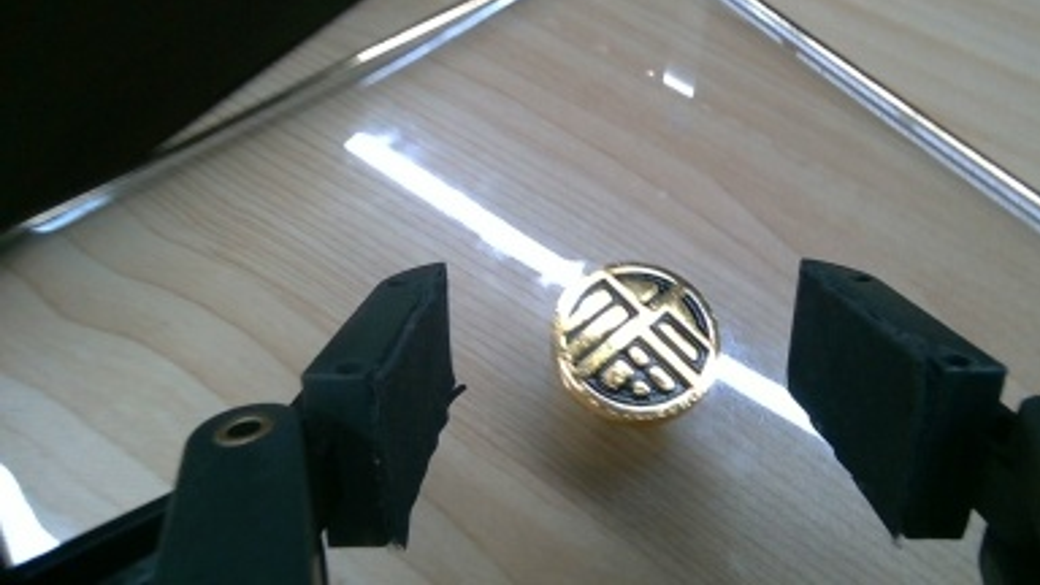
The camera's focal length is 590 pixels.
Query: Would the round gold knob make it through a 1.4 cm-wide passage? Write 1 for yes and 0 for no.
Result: 0
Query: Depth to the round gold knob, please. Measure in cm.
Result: 11.9
